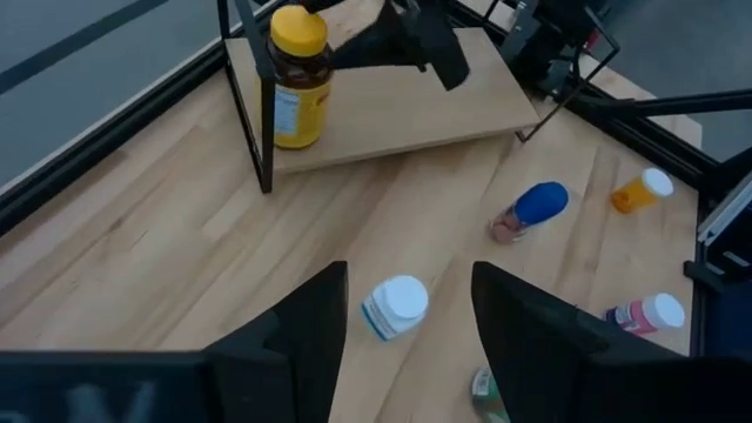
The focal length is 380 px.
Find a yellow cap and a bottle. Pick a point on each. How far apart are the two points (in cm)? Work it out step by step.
Yellow cap: at (299, 27), depth ≈ 31.2 cm
Bottle: at (395, 304), depth ≈ 33.3 cm
Difference across the image ≈ 24.6 cm
Depth difference = 33.3 - 31.2 = 2.1 cm
Total distance = √(difference across the image² + depth difference²) = √(24.6² + 2.1²) = 24.7 cm
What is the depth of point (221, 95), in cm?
47.9
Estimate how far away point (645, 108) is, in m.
0.591
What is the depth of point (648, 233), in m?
0.571
